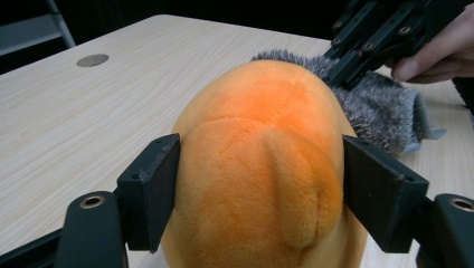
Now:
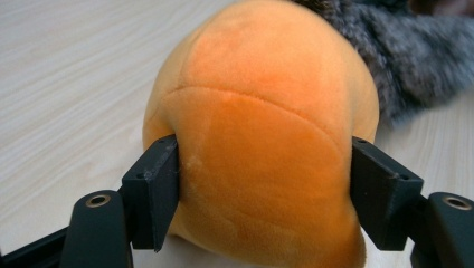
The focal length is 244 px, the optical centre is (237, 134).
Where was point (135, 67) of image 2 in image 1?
[119, 142]
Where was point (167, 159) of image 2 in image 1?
on the gripper
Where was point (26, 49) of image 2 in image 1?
[18, 133]
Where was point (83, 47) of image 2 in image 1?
[71, 125]
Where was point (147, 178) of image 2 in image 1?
on the gripper
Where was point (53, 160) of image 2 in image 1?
hidden
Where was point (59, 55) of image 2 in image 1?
[49, 136]
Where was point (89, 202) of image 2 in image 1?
on the gripper
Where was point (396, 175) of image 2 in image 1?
on the gripper
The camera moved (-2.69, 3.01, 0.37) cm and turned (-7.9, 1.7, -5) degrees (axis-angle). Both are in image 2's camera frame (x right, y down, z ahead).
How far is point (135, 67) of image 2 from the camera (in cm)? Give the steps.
Match in image 1: (119, 142)
Lens distortion: small
Without the rotation = (119, 142) rotated by (7.9, -1.7, 5) degrees = (110, 97)
Parallax in y = 97 - 67 = 30 px
Pixels from centre = 97 - 134 = -37 px
Depth = (focal length × move down - pixels from centre × move ahead) / parallax = (244 × 3.01 - (-37) × 0.37) / 30 = (734.44 - (-13.69)) / 30 = 748.13 / 30 = 24.9 cm
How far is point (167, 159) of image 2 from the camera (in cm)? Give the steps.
Match in image 1: it moves with the camera, so can't triangulate
Depth ≈ 7.6 cm
